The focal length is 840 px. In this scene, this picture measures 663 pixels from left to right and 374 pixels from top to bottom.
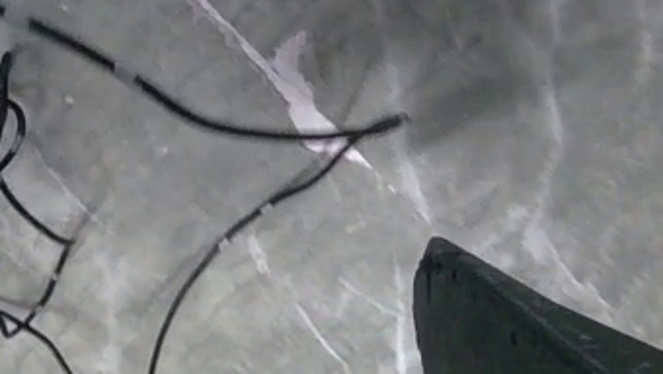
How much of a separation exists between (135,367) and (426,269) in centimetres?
9.3

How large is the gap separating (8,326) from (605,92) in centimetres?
14.1

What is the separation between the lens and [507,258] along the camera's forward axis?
0.19 meters

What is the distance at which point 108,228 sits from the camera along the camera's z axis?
0.18 m

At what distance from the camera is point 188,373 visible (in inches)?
8.22

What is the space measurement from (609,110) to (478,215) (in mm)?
33

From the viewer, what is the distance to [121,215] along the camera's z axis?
0.575 feet

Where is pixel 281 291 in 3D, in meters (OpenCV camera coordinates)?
(-0.012, 0.023, 0.193)

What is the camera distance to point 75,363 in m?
0.20

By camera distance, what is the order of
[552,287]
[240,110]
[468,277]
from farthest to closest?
[552,287] > [240,110] > [468,277]

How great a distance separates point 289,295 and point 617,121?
0.08m

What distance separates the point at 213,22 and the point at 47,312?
0.285 ft

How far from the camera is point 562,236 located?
0.19 metres

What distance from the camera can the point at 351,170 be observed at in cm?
17.2

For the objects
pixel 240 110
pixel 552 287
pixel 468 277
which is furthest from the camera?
pixel 552 287

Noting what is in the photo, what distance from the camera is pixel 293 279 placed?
0.625 feet

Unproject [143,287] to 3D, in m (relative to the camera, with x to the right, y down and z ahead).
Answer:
(-0.043, 0.023, 0.189)

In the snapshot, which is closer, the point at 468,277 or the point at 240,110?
the point at 468,277

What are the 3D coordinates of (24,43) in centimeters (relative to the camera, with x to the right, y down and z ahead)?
(-5.7, -2.6, 14.8)

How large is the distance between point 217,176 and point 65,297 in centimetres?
5.1

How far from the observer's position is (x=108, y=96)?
15.7 centimetres
